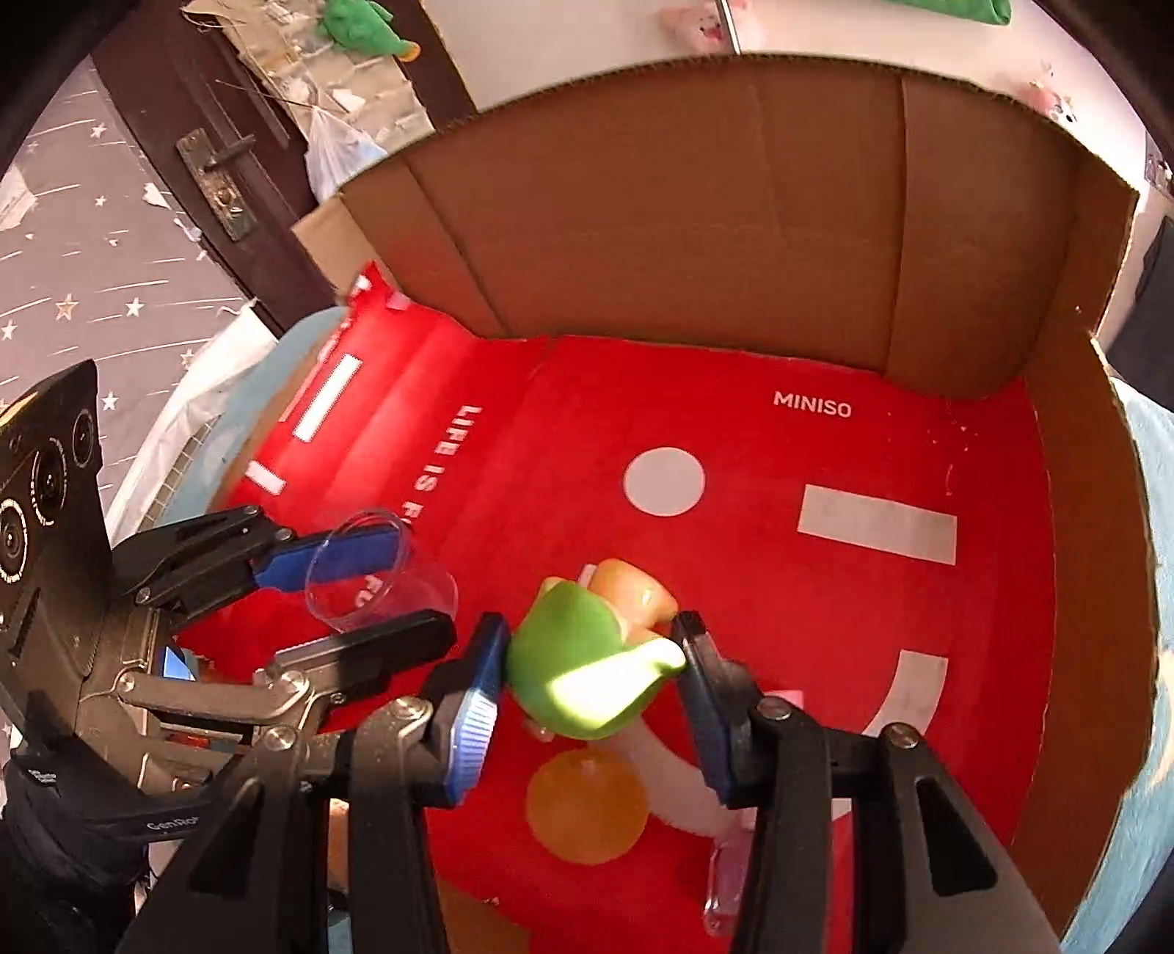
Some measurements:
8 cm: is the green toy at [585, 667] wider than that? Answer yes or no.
no

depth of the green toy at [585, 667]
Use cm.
9.7 cm

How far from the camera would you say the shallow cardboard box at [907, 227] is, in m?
0.102 m

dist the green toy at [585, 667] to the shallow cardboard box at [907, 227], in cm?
17.2 cm

